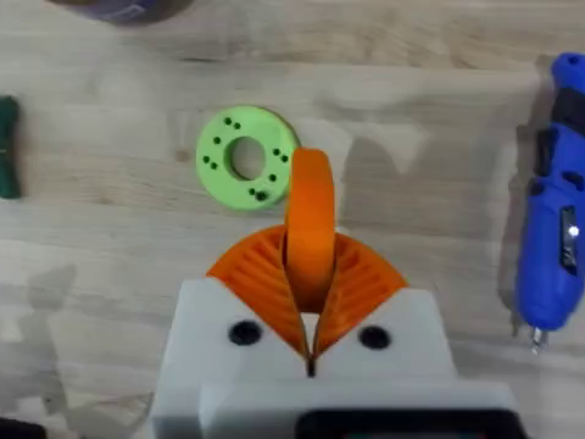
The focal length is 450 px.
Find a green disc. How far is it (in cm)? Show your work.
Location: (243, 121)
Endpoints: (234, 207), (254, 108)
Span in the image = √((254 - 234)² + (207 - 108)²) = 101 px
Real span ≈ 8.6 cm
Depth = focal length · real span / span in the image = 450 · 8.6 / 101 = 38.3 cm
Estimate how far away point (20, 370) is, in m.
0.466
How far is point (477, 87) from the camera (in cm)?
36.0
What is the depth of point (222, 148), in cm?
37.9
